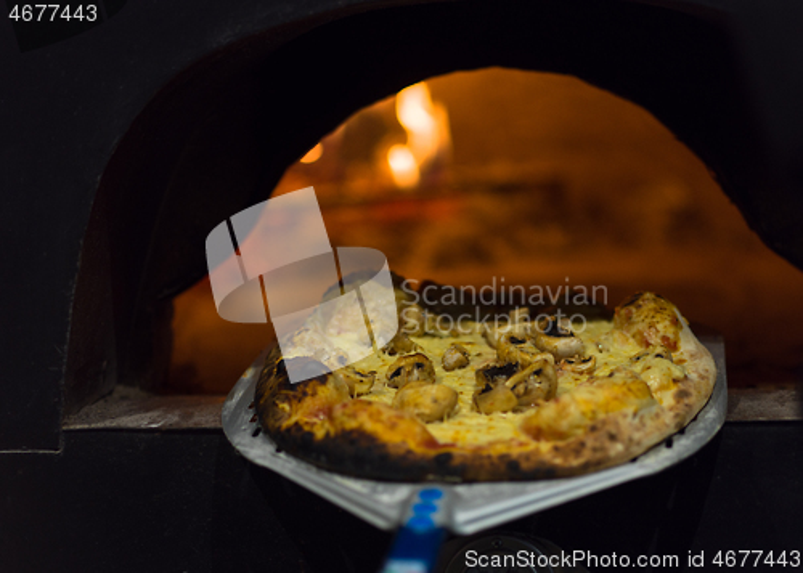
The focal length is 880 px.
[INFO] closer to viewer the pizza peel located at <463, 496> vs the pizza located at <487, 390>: pizza peel
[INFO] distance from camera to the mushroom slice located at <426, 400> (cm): 59
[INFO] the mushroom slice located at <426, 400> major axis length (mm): 42
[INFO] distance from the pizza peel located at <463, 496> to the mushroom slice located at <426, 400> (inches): 3
